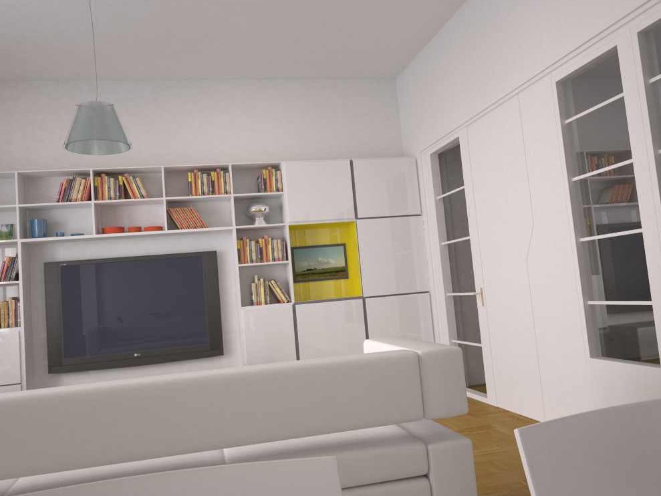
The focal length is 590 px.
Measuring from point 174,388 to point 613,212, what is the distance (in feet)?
9.24

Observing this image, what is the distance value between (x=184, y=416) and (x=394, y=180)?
4.67 m

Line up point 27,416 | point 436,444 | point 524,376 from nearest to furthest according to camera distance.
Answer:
point 27,416 → point 436,444 → point 524,376

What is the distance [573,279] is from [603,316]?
31cm

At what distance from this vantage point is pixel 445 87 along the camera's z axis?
18.5 feet

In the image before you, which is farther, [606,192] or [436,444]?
[606,192]

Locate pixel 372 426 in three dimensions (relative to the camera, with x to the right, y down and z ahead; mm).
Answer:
(157, 666, 2227)

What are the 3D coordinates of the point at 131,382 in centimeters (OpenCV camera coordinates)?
(-69, 47, 206)

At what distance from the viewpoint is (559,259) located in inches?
161

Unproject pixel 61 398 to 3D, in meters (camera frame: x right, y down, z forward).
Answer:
(-0.90, 0.50, 1.99)

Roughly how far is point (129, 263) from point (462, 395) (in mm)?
4424

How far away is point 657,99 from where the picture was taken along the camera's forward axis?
126 inches

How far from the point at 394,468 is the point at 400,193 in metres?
4.42

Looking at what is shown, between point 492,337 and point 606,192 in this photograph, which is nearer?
point 606,192

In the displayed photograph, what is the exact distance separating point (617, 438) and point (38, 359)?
234 inches

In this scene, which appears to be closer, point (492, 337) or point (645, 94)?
point (645, 94)

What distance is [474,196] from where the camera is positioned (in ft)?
17.2

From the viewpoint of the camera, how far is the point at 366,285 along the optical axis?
6.21m

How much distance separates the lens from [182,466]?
7.11 ft

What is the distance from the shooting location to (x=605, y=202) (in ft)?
12.0

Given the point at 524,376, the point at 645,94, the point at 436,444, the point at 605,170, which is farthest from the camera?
the point at 524,376

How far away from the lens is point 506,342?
487 centimetres

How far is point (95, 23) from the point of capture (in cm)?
491
